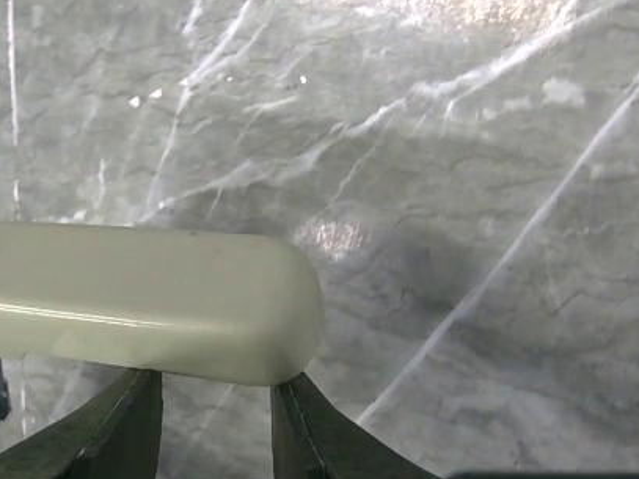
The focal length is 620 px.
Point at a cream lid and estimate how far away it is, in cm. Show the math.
Pixel: (99, 296)
Edge pixels: (99, 362), (114, 226)
Apparent size = sqrt((114 - 99)^2 + (362 - 226)^2) = 137 px
Physical size ≈ 3.1 cm
Depth = focal length * physical size / apparent size = 620 * 3.1 / 137 = 14.0 cm
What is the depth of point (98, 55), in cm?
21.5
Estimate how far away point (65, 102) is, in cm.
23.2
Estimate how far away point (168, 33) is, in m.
0.194
